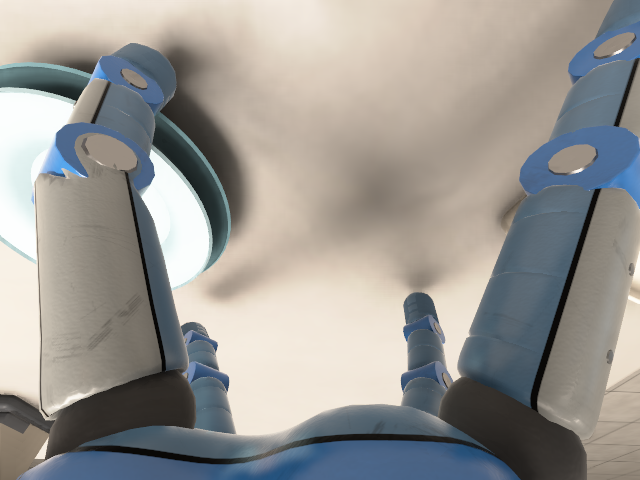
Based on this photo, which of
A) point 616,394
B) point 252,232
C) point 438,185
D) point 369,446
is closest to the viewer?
point 369,446

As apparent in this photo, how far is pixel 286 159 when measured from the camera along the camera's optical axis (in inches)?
5.33

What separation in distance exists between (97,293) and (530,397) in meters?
0.065

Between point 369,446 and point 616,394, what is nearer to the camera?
point 369,446

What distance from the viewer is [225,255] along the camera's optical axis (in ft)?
0.581

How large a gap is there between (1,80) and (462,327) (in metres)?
0.282

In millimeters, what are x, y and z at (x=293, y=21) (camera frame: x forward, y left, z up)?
(101, 9, 78)

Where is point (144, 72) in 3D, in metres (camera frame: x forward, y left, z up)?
(0.083, 0.051, 0.049)

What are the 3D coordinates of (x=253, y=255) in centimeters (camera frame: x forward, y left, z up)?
(17.7, 4.1, -1.0)

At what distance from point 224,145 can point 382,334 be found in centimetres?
18.3

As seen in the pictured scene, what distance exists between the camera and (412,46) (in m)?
0.105

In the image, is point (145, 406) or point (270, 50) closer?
point (145, 406)

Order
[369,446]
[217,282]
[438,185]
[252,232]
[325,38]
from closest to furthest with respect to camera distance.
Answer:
[369,446]
[325,38]
[438,185]
[252,232]
[217,282]

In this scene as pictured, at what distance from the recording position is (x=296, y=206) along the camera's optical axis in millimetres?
152

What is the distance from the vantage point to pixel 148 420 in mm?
40

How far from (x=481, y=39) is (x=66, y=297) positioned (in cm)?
14.1

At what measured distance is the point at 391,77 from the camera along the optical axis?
0.112 meters

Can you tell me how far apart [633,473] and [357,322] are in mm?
5873

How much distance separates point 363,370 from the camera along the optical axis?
27.1 centimetres

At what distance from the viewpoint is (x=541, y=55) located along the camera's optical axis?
106mm

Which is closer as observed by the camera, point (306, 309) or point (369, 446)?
point (369, 446)

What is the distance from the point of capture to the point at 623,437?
2702mm

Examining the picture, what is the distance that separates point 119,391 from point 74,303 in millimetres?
15
